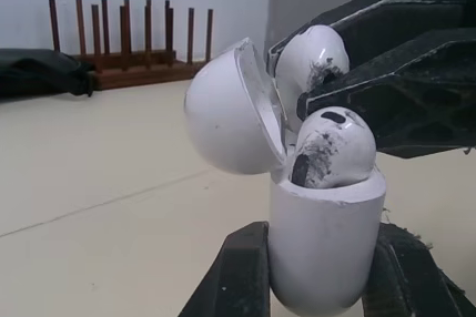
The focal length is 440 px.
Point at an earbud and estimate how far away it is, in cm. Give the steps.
Pixel: (335, 155)
Edge pixels: (297, 142), (375, 157)
Apparent size = sqrt((375 - 297)^2 + (157 - 142)^2) = 79 px
Actual size: about 1.3 cm
Depth = focal length * actual size / apparent size = 440 * 1.3 / 79 = 7.2 cm
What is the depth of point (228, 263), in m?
0.073
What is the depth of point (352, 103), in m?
0.086
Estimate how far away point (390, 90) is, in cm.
8.6
